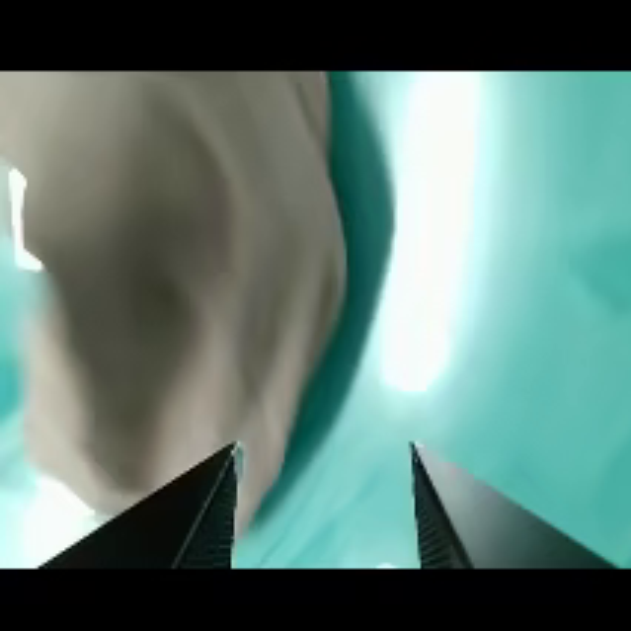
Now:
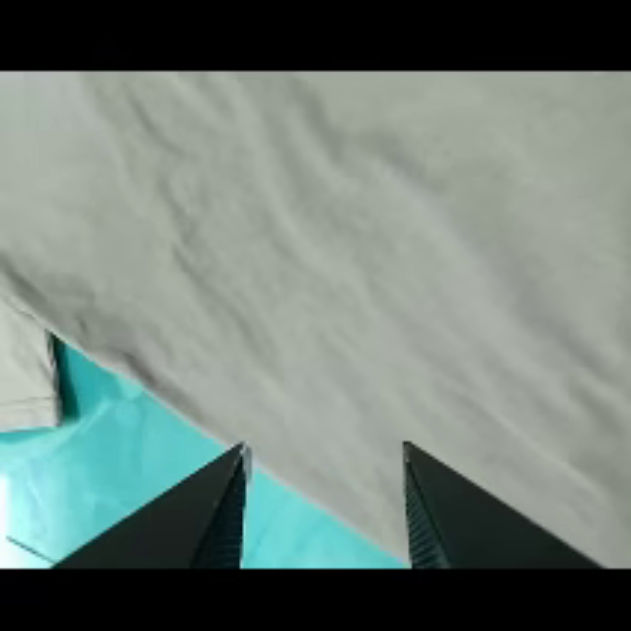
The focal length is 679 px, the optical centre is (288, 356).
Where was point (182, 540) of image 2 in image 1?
on the gripper
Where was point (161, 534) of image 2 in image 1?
on the gripper
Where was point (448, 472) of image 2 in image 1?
on the gripper
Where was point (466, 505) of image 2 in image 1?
on the gripper
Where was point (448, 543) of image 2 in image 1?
on the gripper
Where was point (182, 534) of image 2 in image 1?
on the gripper
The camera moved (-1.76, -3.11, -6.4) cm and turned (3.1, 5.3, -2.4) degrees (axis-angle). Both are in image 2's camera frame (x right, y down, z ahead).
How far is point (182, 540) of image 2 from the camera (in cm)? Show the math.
Same point in image 1: it moves with the camera, so can't triangulate
Depth by eye ≈ 11.4 cm
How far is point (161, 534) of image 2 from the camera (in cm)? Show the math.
Same point in image 1: it moves with the camera, so can't triangulate
Depth by eye ≈ 11.5 cm
